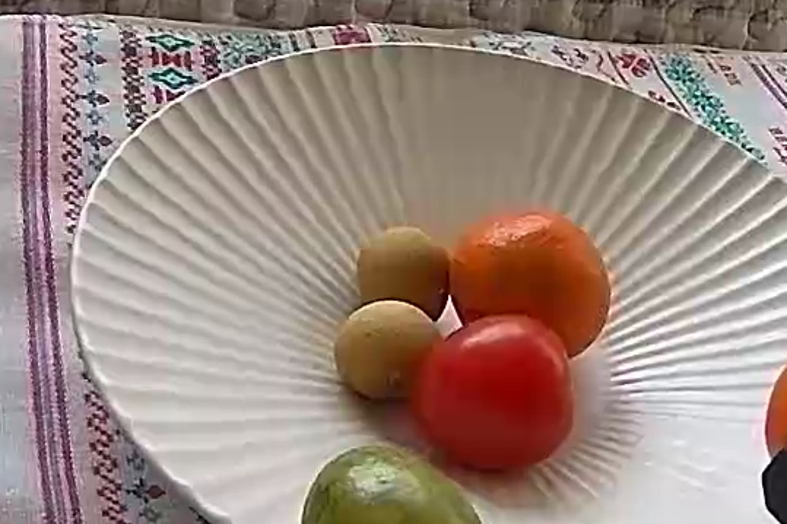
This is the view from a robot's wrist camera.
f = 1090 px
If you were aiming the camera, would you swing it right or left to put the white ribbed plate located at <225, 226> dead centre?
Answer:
Left
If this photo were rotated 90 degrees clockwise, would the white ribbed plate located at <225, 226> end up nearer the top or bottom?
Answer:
Top
